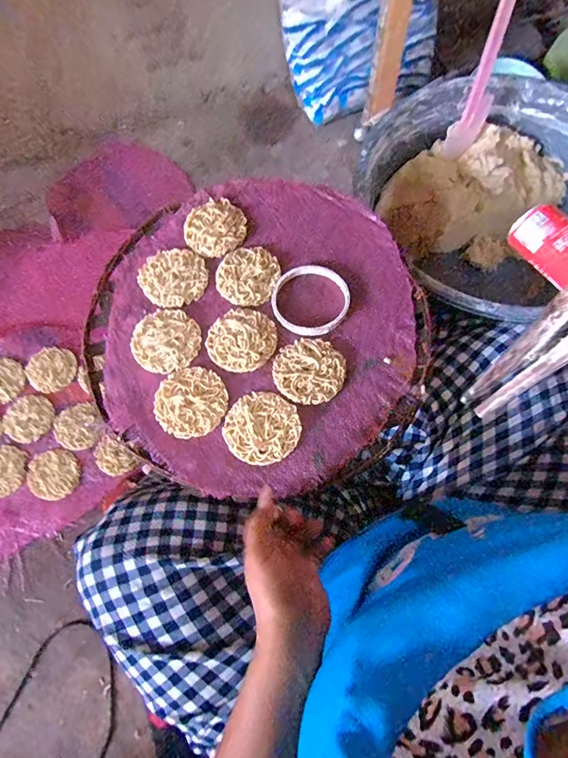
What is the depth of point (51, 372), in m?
0.645
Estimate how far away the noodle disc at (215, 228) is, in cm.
48.5
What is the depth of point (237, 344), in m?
0.430
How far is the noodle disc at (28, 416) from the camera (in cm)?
62.8
